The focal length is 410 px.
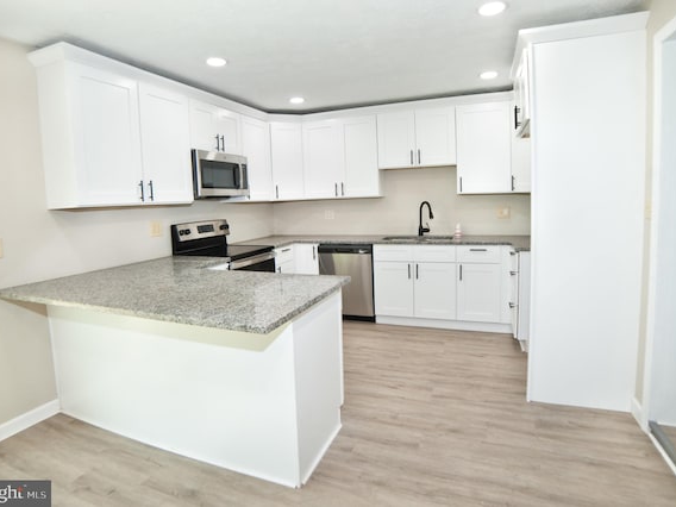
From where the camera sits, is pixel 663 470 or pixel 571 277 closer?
pixel 663 470

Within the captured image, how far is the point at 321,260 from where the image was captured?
4.48m

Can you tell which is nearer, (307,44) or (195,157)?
(307,44)

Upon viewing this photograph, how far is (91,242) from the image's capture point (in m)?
2.90

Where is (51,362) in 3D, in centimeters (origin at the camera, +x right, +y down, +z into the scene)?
(-185, 70, 269)

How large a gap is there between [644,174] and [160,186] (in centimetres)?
314

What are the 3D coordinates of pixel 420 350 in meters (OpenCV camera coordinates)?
(0.73, 0.85, 3.56)

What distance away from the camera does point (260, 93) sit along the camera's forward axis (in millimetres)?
3877

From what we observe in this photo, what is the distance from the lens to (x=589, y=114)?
2.29 m

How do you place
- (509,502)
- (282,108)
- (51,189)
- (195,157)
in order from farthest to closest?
(282,108) > (195,157) > (51,189) > (509,502)

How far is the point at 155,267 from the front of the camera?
2.99 m

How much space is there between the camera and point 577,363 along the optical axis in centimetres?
246

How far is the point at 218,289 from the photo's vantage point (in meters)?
2.13

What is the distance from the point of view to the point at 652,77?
2.09 m

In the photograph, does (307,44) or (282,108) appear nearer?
(307,44)

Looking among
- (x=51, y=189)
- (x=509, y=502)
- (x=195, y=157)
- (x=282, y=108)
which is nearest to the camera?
(x=509, y=502)

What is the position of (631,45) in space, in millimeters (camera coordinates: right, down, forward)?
(1616, -1144, 2201)

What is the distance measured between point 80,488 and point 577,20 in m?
3.70

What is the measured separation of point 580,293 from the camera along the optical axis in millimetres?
2413

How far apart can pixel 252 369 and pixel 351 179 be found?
303 cm

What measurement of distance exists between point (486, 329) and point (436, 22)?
2.79 meters

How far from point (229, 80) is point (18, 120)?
1.52 metres

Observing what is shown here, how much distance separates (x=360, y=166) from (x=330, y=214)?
2.71 ft
